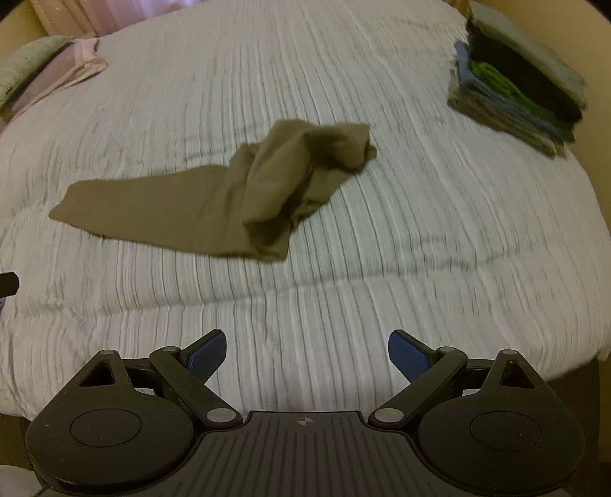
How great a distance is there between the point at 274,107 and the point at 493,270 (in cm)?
47.8

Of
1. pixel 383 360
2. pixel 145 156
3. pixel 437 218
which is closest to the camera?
pixel 383 360

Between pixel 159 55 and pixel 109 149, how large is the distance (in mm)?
430

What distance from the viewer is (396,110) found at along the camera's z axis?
473mm

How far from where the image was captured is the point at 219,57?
58.5 cm

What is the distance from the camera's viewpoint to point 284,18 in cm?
65.0

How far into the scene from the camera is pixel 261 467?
4.1cm

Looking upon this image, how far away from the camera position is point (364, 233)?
364 millimetres

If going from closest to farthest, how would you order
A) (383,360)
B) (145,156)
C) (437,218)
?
(383,360) < (437,218) < (145,156)

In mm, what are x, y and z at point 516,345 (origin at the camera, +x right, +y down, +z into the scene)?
(294, 118, 279)

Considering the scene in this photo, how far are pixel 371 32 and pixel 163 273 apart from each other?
2.630ft

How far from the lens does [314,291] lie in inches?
13.26

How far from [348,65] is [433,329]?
58.1 centimetres

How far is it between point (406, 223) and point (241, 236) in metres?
0.23

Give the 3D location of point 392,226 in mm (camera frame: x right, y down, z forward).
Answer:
(129, -42, 367)

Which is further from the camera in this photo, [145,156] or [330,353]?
[145,156]

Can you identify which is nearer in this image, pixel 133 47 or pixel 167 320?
pixel 167 320

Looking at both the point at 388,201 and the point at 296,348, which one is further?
the point at 388,201

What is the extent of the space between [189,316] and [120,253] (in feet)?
0.58

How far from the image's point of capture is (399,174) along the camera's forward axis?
40.6 cm

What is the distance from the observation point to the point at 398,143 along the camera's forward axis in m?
0.44

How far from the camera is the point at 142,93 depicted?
22.19 inches

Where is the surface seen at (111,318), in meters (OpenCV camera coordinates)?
(-0.277, 0.091, 0.344)
